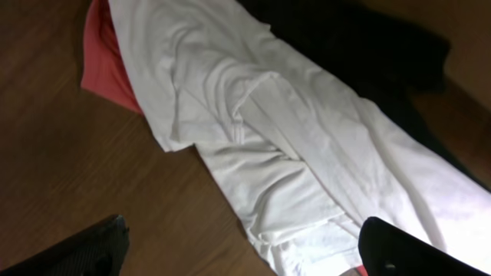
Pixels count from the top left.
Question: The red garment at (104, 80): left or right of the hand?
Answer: Left.

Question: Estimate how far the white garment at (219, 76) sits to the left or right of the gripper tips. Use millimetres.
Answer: Left: 28 mm.

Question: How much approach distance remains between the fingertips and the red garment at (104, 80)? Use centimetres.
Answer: About 21.7 cm.

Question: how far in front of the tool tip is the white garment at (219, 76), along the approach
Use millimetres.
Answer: About 206 mm.

